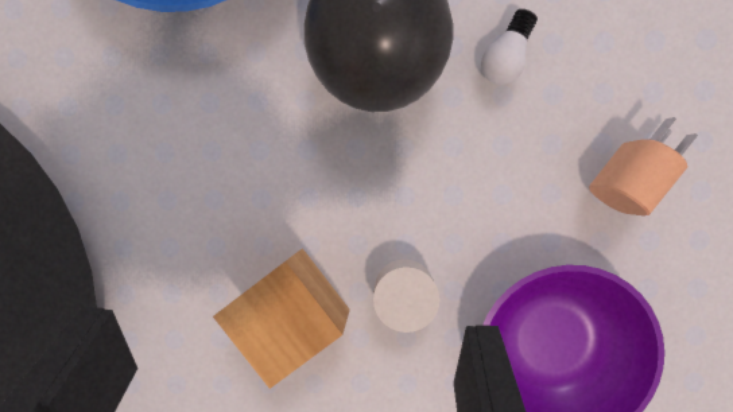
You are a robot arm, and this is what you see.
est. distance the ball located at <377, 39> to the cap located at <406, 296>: 0.12 m
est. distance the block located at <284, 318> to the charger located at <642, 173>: 0.17 m
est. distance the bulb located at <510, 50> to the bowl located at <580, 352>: 0.16 m
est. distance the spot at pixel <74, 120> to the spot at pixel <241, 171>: 0.09 m
